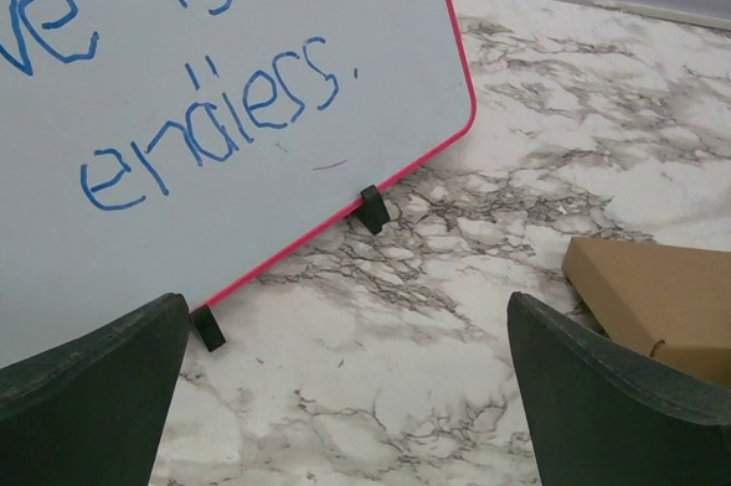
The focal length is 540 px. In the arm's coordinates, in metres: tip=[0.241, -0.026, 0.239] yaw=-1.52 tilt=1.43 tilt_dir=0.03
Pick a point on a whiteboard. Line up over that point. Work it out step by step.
Whiteboard: pixel (135, 99)
Going straight down, the gripper lands at: (305, 454)
Gap right in the image ~ -0.112 m
Gap up in the image ~ 0.164 m
Image right, in the arm's axes = (cos(yaw), sin(yaw)) = (cos(-1.52), sin(-1.52)) = (0.051, -0.999)
Image up, in the arm's axes = (-sin(yaw), cos(yaw)) = (0.999, 0.051)
Move = gap right * image right + gap up * image up = -0.112 * (0.051, -0.999) + 0.164 * (0.999, 0.051) = (0.158, 0.120) m
New position = tip + move = (0.241, -0.026) + (0.158, 0.120) = (0.399, 0.094) m
Length of the move = sqrt(0.158**2 + 0.120**2) = 0.198 m
Already lined up (within 0.02 m)? 0.198 >= 0.02, so no
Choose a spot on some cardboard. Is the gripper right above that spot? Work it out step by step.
Cardboard: pixel (679, 301)
Going straight down, the gripper lands at: (305, 454)
Gap right in the image ~ 0.244 m
Gap up in the image ~ 0.091 m
Image right, in the arm's axes = (cos(yaw), sin(yaw)) = (cos(-1.52), sin(-1.52)) = (0.051, -0.999)
Image up, in the arm's axes = (-sin(yaw), cos(yaw)) = (0.999, 0.051)
Move = gap right * image right + gap up * image up = 0.244 * (0.051, -0.999) + 0.091 * (0.999, 0.051) = (0.103, -0.239) m
New position = tip + move = (0.241, -0.026) + (0.103, -0.239) = (0.344, -0.265) m
Length of the move = sqrt(0.103**2 + (-0.239)**2) = 0.260 m
Lined up (within 0.02 m)? 0.260 >= 0.02, so no
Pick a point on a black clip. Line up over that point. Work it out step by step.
Black clip: pixel (204, 322)
Going straight down, the gripper lands at: (305, 454)
Gap right in the image ~ -0.070 m
Gap up in the image ~ 0.073 m
Image right, in the arm's axes = (cos(yaw), sin(yaw)) = (cos(-1.52), sin(-1.52)) = (0.051, -0.999)
Image up, in the arm's axes = (-sin(yaw), cos(yaw)) = (0.999, 0.051)
Move = gap right * image right + gap up * image up = -0.070 * (0.051, -0.999) + 0.073 * (0.999, 0.051) = (0.069, 0.074) m
New position = tip + move = (0.241, -0.026) + (0.069, 0.074) = (0.310, 0.048) m
Length of the move = sqrt(0.069**2 + 0.074**2) = 0.101 m
Already lined up (within 0.02 m)? 0.101 >= 0.02, so no
